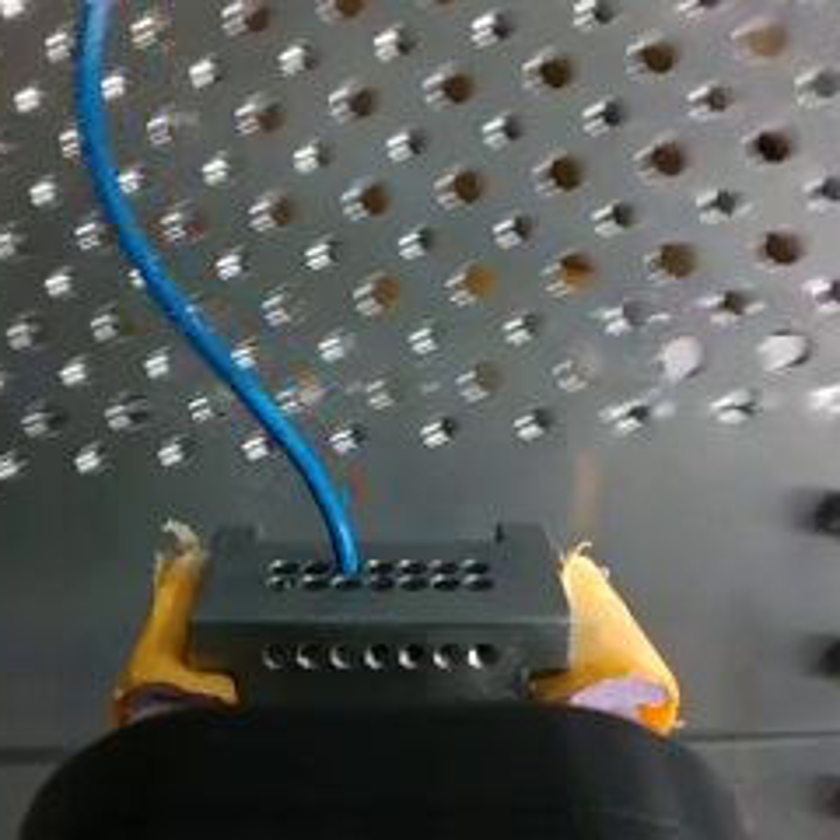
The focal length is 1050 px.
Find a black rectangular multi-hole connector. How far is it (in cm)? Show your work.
Position in the image: (435, 628)
Endpoints: (194, 614), (568, 614)
Size in pixels = 568 - 194 = 374 px
Physical size: about 4.0 cm
Distance = focal length * physical size / size in pixels = 1050 * 4.0 / 374 = 11.2 cm
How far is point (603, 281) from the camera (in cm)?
21.4
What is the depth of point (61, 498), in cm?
24.1
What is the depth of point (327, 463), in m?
0.229
